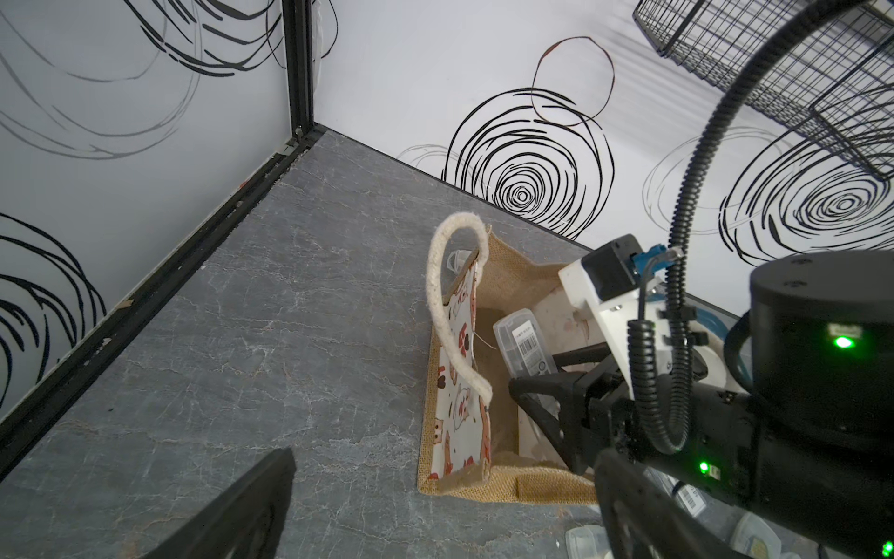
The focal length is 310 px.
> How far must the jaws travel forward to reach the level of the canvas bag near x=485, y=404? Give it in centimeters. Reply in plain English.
The gripper's remaining advance to be level with the canvas bag near x=485, y=404 is 9.4 cm.
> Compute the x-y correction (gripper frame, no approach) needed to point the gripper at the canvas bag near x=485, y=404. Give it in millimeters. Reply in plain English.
Aligning the claw with the canvas bag near x=485, y=404 in gripper coordinates takes 29 mm right and 79 mm down.
